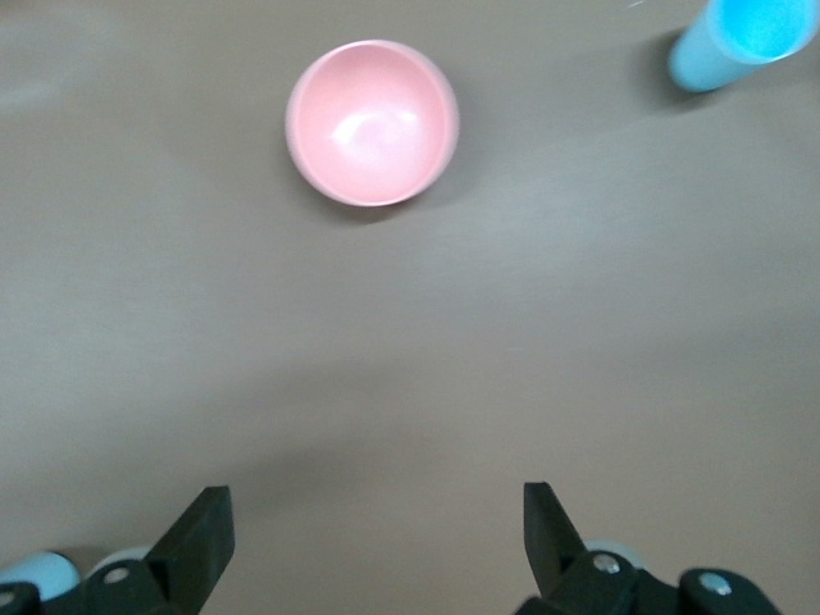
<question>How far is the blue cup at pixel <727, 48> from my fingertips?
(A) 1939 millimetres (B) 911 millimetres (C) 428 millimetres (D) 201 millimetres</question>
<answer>C</answer>
